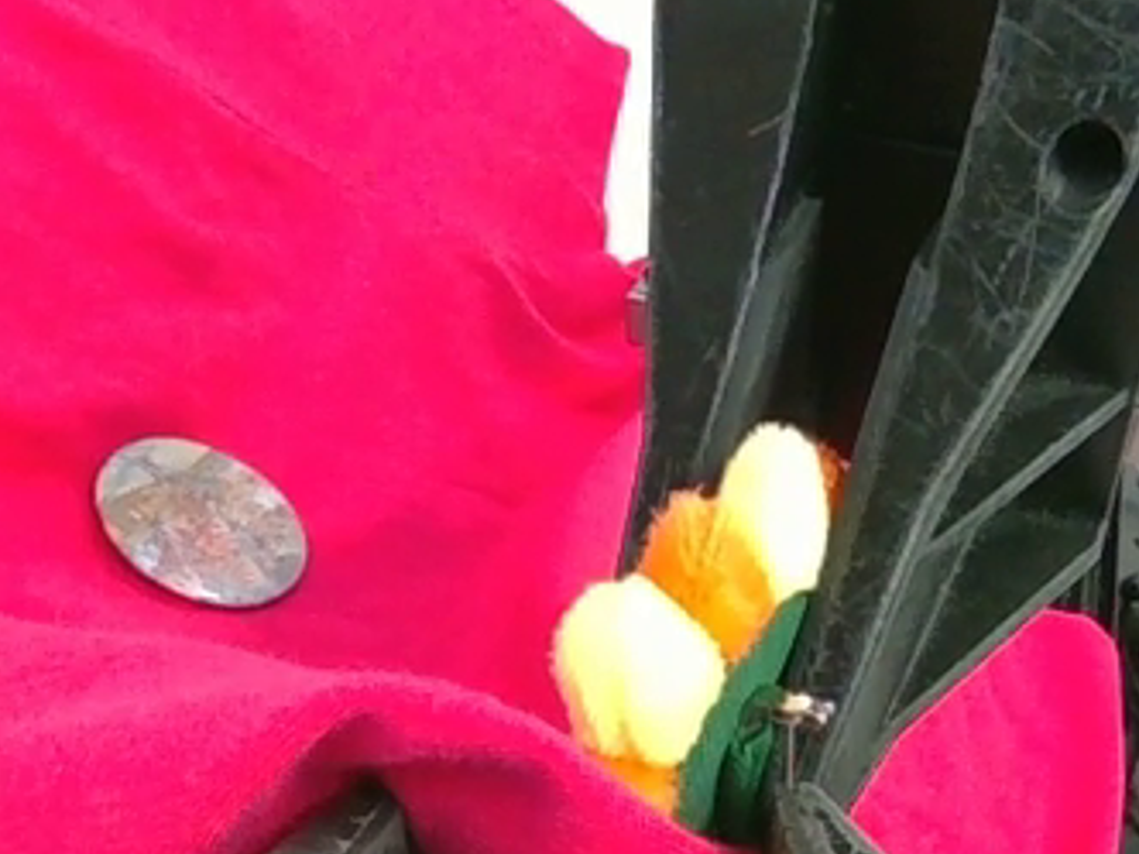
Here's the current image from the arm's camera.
Side to side, the width of the silver disc near x=200, y=523 is about 46 millimeters.
In this image, the depth of the red cloth near x=70, y=142 is roughly 309 millimeters.
From the lens, the silver disc near x=200, y=523 is about 304 millimeters away.
The distance from the red cloth near x=70, y=142 to the silver disc near x=200, y=523 is 85 millimeters.
